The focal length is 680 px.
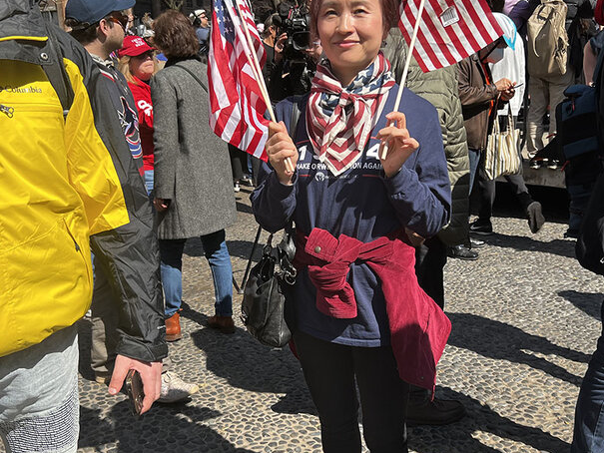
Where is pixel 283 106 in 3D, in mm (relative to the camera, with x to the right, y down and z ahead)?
(-62, -397, 2247)

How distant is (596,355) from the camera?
251 cm

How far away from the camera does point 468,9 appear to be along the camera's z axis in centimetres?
238

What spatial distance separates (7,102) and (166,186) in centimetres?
269

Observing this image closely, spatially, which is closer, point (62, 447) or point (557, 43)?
point (62, 447)

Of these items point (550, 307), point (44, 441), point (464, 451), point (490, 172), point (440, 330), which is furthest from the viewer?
point (490, 172)

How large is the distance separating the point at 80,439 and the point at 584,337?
3.03 metres

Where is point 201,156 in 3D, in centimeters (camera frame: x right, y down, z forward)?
(-64, -45, 436)

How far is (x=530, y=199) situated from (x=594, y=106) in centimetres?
408

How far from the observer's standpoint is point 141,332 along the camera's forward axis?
6.56ft

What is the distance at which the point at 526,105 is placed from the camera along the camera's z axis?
7.78 metres

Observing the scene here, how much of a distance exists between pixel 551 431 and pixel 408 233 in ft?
5.38

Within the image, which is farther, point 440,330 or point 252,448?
point 252,448

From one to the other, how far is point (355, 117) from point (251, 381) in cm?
225

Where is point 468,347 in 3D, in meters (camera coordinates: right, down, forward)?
(1.03, 0.75, 4.17)

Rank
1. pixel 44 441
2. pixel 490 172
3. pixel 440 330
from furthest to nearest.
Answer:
pixel 490 172
pixel 440 330
pixel 44 441

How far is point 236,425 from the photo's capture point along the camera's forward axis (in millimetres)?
3421

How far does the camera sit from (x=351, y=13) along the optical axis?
2025mm

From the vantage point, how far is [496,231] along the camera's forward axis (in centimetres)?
688

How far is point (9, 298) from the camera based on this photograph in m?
1.67

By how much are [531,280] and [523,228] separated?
1.70 m

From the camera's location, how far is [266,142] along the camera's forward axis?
227 cm

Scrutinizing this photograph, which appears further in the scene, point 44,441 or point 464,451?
point 464,451
